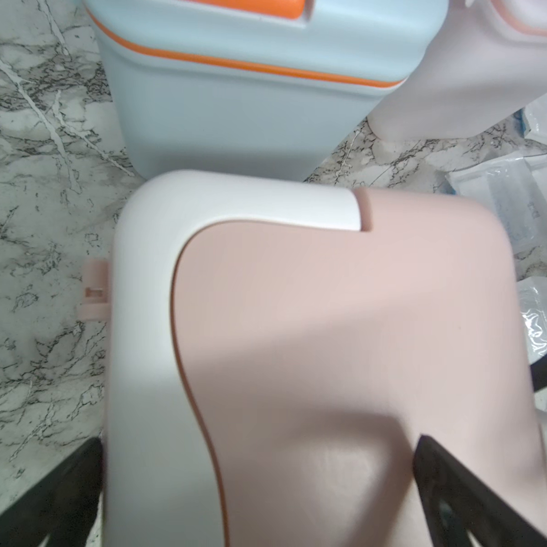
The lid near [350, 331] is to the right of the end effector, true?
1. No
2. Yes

2. Yes

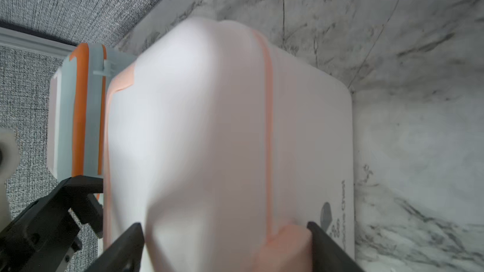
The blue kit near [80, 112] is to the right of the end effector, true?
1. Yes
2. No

2. No

